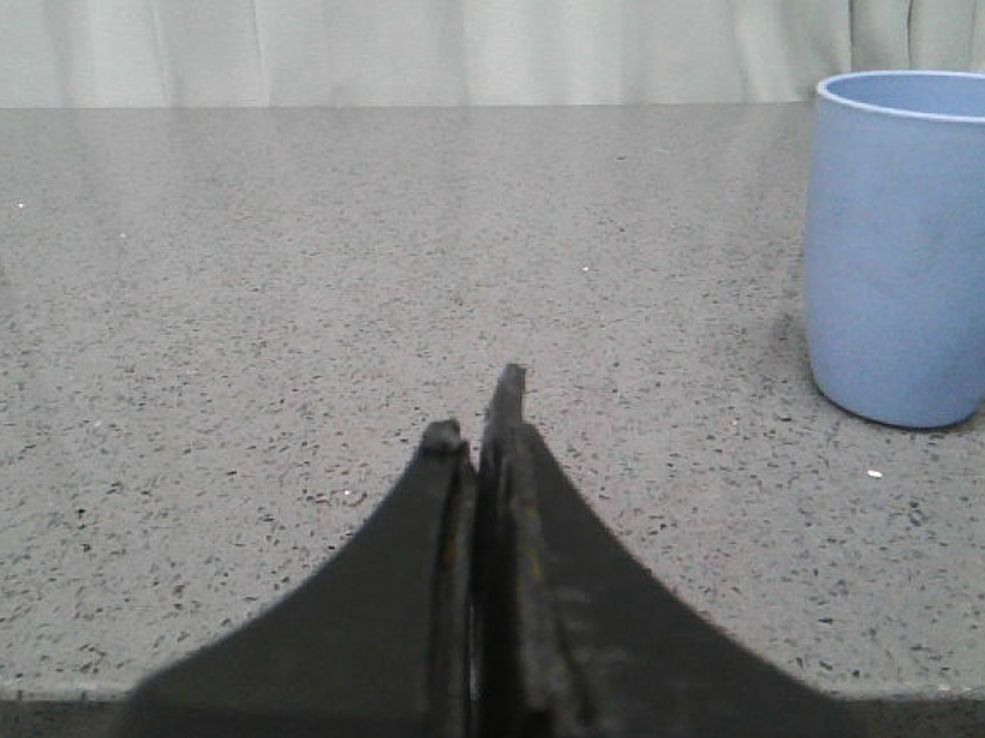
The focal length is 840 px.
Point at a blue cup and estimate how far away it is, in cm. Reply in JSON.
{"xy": [922, 213], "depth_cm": 24.1}
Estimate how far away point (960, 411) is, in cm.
27.7
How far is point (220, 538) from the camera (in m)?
0.236
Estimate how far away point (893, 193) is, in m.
0.244
